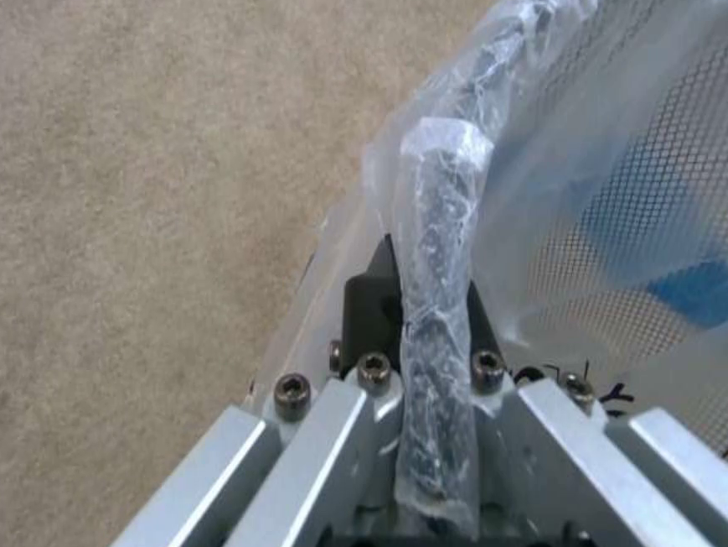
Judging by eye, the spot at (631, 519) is 6.2 centimeters from the camera.
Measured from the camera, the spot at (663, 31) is 14.9 centimeters away.
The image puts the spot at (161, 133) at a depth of 44.5 centimeters.
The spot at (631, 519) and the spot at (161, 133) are 48.8 centimeters apart.
